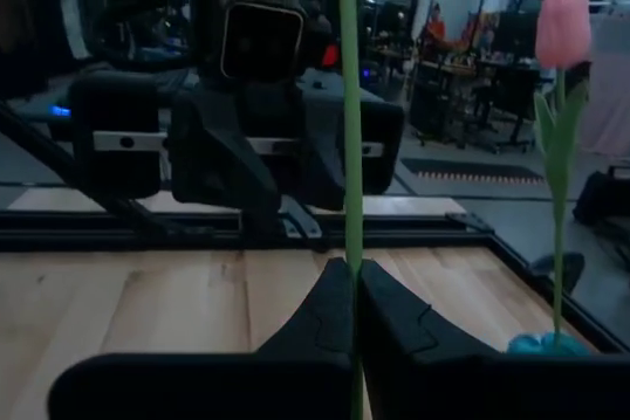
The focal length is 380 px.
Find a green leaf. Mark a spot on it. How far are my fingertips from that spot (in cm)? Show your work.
Where the fingertips would meet: pixel (355, 275), depth ≈ 10.9 cm
Green leaf: pixel (545, 119), depth ≈ 26.2 cm
Forward = object depth − fingertip depth = 26.2 − 10.9 = 15.3 cm
Right of the fingertips ≈ 14.8 cm
Down from the fingertips ≈ -8.2 cm
Total distance = √(forward² + right² + down²) = √(15.3² + 14.8² + (-8.2)²) = 22.8 cm
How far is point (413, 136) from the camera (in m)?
4.429
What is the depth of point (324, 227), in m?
0.558
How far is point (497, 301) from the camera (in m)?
0.480
